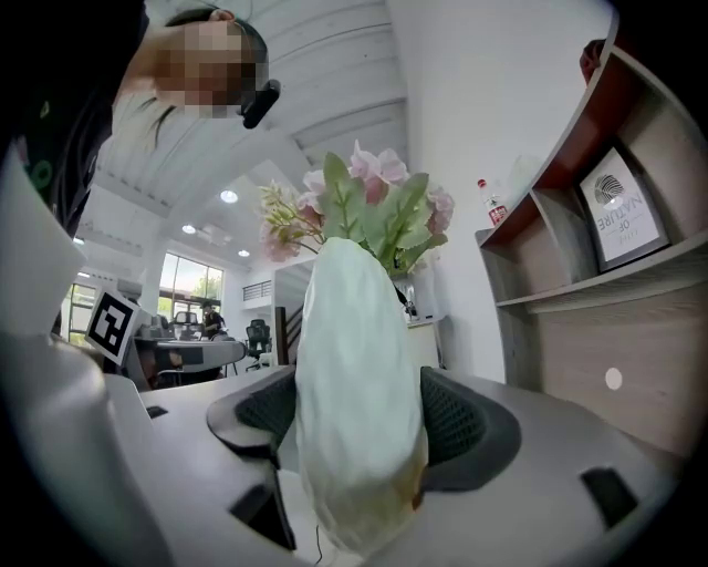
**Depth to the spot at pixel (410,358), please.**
Somewhere near 79 mm.

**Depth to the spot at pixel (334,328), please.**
Somewhere near 74 mm.

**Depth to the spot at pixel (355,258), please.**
Somewhere near 91 mm.

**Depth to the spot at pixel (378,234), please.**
Somewhere near 104 mm.

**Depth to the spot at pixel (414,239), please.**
Somewhere near 106 mm.

